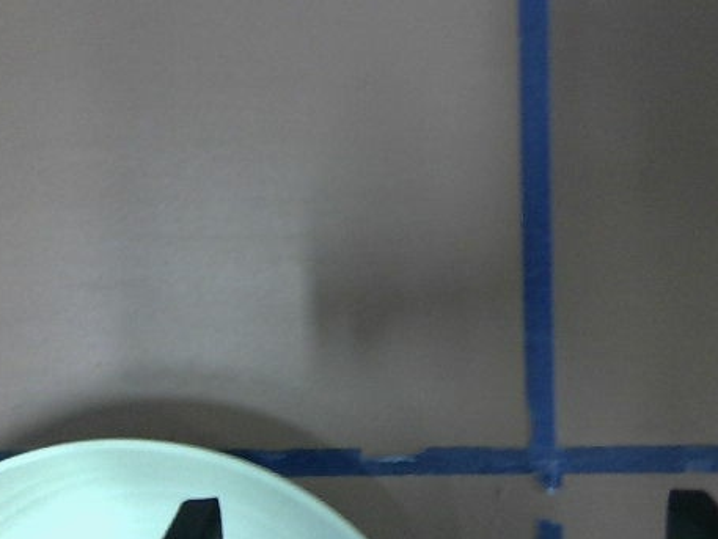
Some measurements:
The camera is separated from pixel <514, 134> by 239 millimetres.
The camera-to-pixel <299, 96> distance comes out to 240 millimetres.
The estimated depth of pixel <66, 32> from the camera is 240 millimetres.
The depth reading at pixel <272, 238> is 246 millimetres.
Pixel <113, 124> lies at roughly 243 millimetres from the camera.
